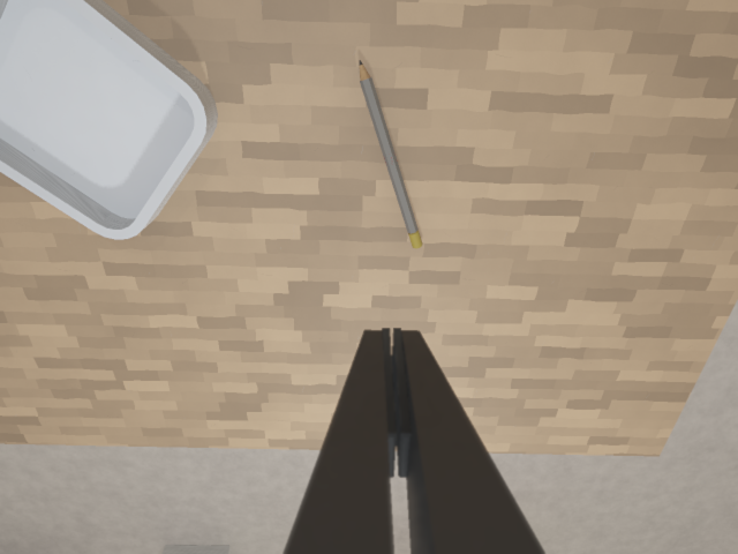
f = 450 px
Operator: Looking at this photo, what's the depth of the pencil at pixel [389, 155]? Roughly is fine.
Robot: 32 centimeters.
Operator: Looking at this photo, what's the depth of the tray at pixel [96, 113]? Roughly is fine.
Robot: 31 centimeters.
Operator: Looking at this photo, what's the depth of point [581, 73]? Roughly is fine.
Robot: 30 centimeters.
